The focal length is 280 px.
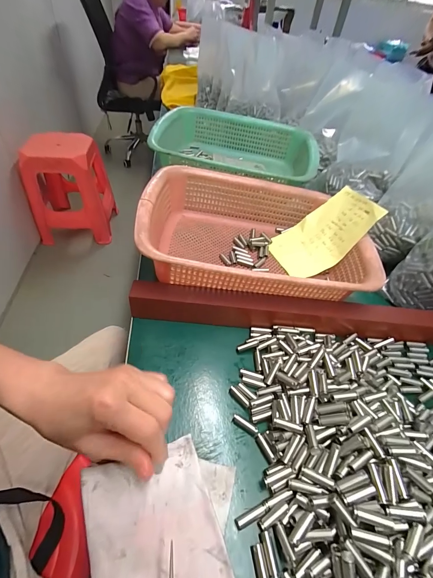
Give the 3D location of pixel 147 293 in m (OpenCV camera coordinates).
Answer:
(-0.076, 0.005, 0.304)

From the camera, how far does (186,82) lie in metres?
1.13

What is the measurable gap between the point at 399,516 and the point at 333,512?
4.4 cm

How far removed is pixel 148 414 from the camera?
0.20 m

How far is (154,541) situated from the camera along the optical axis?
19.6cm

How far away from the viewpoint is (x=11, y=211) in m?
1.42

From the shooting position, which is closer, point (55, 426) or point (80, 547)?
point (55, 426)

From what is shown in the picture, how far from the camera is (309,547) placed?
20.1 centimetres

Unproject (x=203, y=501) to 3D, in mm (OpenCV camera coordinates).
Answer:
(-10, 163, 212)

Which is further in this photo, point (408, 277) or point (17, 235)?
point (17, 235)

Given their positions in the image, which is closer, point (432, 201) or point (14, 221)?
point (432, 201)

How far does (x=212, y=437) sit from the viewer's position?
0.25 meters

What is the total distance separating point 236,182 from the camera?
17.22 inches

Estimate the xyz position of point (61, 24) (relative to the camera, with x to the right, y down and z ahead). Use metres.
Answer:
(-0.834, -1.426, 1.494)

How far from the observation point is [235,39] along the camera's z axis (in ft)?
2.15

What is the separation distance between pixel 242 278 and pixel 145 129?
2357 millimetres

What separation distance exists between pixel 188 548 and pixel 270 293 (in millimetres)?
237

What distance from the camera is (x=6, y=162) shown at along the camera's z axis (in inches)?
49.80

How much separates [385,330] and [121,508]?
1.057ft

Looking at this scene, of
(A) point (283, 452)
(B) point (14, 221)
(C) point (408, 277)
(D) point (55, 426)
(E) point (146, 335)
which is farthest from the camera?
(B) point (14, 221)

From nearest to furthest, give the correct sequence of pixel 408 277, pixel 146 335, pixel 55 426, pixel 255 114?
pixel 55 426, pixel 146 335, pixel 408 277, pixel 255 114

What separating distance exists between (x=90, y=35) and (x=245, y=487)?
2068 millimetres

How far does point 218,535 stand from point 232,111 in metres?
0.71
